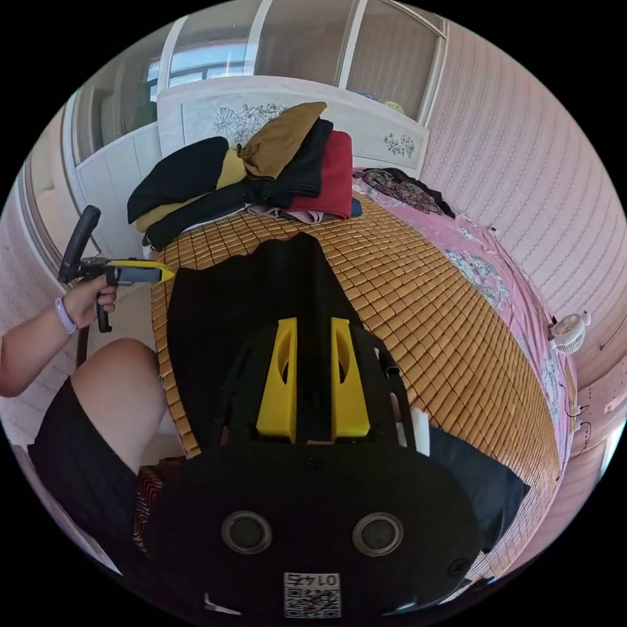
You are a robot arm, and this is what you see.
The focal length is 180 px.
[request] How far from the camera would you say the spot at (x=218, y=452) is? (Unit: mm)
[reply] Approx. 44 millimetres.
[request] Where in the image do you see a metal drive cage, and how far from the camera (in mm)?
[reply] Can't see any metal drive cage.
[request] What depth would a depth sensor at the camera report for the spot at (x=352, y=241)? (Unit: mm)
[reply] Approx. 440 millimetres.
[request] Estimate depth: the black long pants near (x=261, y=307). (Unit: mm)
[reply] Approx. 271 millimetres.
